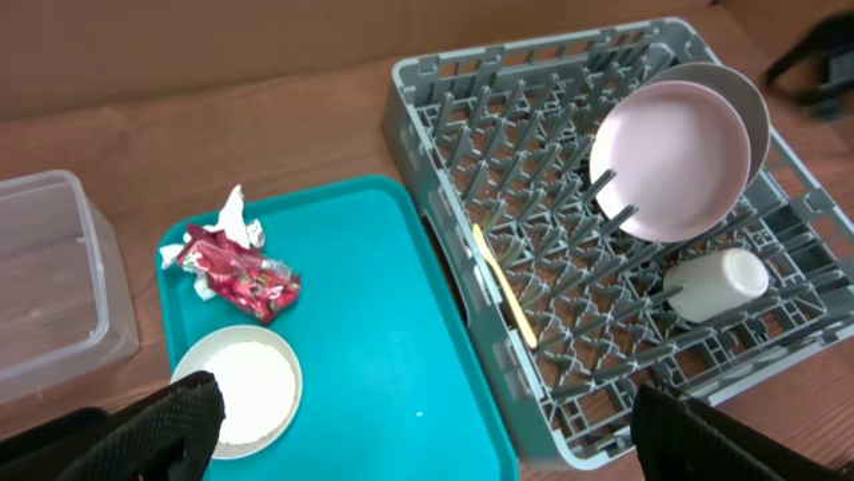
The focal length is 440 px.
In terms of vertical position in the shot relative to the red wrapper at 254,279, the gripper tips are further down.
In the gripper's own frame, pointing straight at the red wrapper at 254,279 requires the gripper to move down.
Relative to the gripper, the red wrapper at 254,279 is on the left.
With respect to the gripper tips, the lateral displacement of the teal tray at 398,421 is 3.1 cm left.
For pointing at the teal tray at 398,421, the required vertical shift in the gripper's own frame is down.
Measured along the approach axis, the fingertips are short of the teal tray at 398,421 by 25.6 cm.
